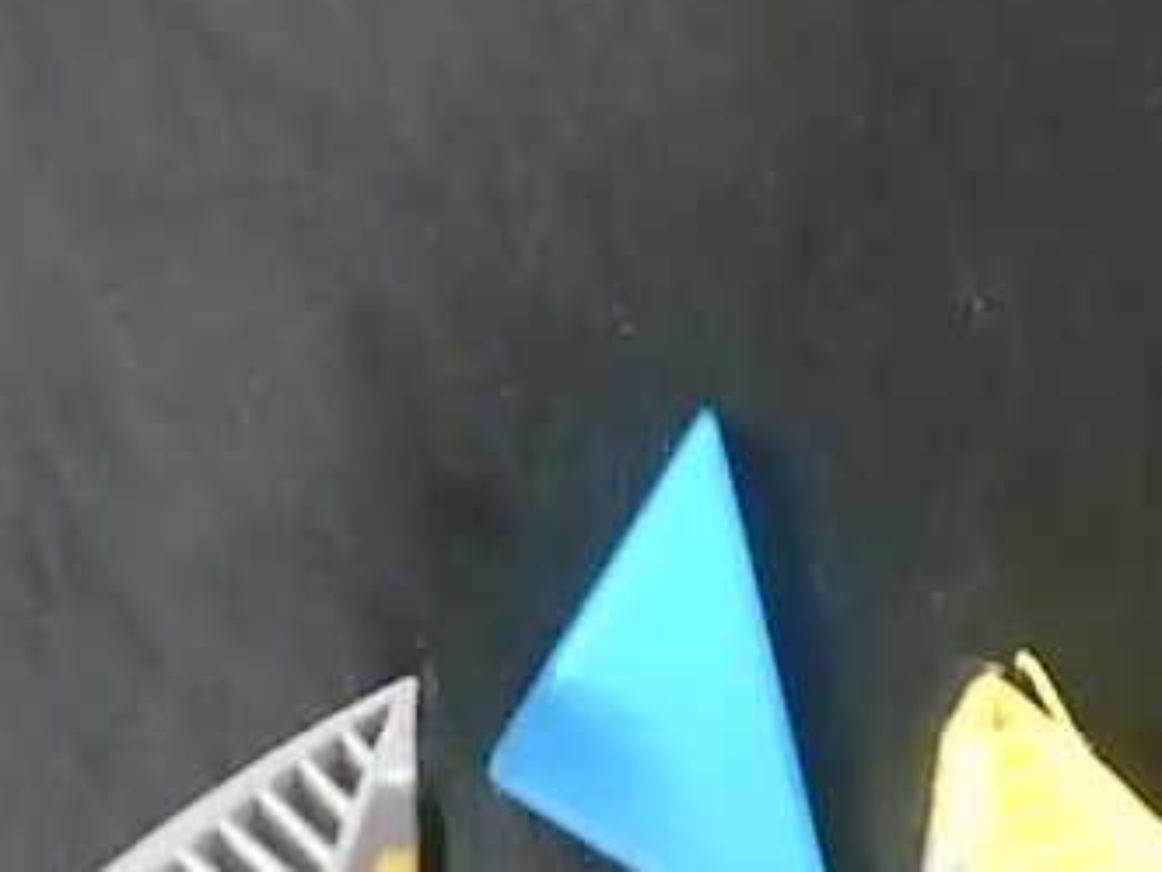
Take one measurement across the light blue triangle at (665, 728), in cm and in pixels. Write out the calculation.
True size ≈ 2.5 cm
Opposite edges: (487, 771), (787, 700)
Size in pixels = √((787 - 487)² + (771 - 700)²) = 308 px
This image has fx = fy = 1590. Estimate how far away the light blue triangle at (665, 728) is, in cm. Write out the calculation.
Depth = focal length · true size / size in pixels = 1590 · 2.5 / 308 = 12.9 cm
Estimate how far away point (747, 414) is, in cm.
13.1
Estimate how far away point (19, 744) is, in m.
0.135
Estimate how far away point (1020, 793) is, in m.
0.111
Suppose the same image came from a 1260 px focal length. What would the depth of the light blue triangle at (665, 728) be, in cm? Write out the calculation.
Depth = focal length · true size / size in pixels = 1260 · 2.5 / 308 = 10.2 cm
